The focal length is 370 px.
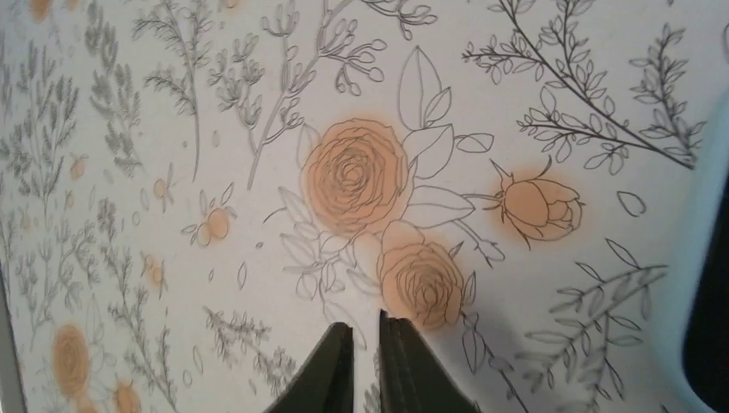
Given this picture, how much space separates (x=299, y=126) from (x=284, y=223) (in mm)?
36

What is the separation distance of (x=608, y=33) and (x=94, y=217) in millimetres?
234

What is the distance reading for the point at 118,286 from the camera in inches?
7.21

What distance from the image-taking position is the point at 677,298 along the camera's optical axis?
8.2 cm

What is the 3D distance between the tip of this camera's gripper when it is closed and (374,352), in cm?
2.4

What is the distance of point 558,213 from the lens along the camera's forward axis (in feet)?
0.307

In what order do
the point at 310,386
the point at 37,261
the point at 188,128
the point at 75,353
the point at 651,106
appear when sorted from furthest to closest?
the point at 37,261 > the point at 75,353 > the point at 188,128 > the point at 651,106 > the point at 310,386

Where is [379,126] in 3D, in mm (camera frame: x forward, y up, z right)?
(118, 27, 4)

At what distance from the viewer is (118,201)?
18.5 cm

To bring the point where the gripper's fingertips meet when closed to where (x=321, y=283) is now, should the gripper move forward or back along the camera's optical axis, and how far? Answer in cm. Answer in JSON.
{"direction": "forward", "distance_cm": 3.1}

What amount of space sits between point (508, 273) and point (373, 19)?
0.089m

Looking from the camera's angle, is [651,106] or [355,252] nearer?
[651,106]

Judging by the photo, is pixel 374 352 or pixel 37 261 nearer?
pixel 374 352

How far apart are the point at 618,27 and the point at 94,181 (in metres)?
0.235

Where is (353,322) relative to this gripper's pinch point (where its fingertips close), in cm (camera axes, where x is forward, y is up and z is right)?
(2.5, -0.3, -0.6)

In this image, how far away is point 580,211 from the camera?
0.300 feet

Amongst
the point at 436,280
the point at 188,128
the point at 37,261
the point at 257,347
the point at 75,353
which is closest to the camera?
the point at 436,280

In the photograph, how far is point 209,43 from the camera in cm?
15.6

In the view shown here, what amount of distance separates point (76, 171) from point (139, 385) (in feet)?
0.399

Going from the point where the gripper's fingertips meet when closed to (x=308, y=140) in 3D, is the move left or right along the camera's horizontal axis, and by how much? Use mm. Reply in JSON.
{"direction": "left", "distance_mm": 22}

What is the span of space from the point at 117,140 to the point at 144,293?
0.079m

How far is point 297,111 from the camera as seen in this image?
0.133 m

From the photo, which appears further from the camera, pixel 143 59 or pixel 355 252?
pixel 143 59

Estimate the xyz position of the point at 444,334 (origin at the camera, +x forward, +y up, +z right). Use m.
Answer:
(0.107, -0.036, 0.023)

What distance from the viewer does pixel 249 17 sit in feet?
0.477

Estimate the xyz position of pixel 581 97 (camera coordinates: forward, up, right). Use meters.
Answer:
(0.092, 0.028, 0.054)

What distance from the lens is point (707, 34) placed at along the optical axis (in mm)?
81
